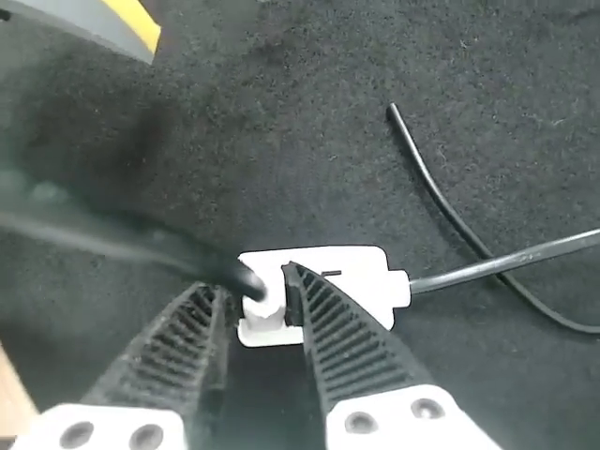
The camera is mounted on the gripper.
Are the camera and point <335, 233> more than 7 centimetres apart?
[A] Yes
[B] No
[A]
Camera-to-white plug at <265, 310> range?
[A] 6.4 centimetres
[B] 11.8 centimetres
[B]
Please report the distance between the lens and point <377, 268>.
[A] 8.3 centimetres
[B] 3.1 centimetres
[C] 13.6 centimetres
[D] 5.1 centimetres
[C]
What's the distance from my viewpoint to point <578, 135>?
[A] 11.1 centimetres
[B] 7.3 centimetres
[C] 16.7 centimetres
[D] 4.8 centimetres
[C]
Need depth of point <566, 232> from the camera.
[A] 15.7 centimetres
[B] 23.7 centimetres
[A]
Determine whether point <333, 392> is positioned at a distance of less than 5 centimetres from the camera.
[A] No
[B] Yes
[A]
Please give distance of the white plug at <265, 310> from point <377, 268>.
[A] 2.1 centimetres
[B] 1.1 centimetres
[C] 4.0 centimetres
[C]
